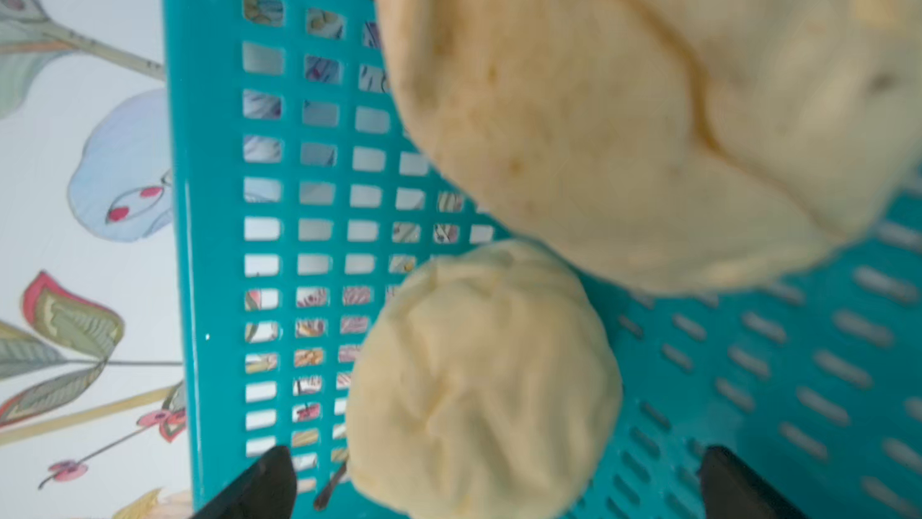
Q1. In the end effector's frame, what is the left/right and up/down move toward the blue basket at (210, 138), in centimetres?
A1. You'd move 7.3 cm to the left and 6.2 cm up.

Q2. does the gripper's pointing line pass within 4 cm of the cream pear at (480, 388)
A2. Yes

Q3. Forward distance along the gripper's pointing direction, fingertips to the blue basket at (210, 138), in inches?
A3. 1.6 in more.

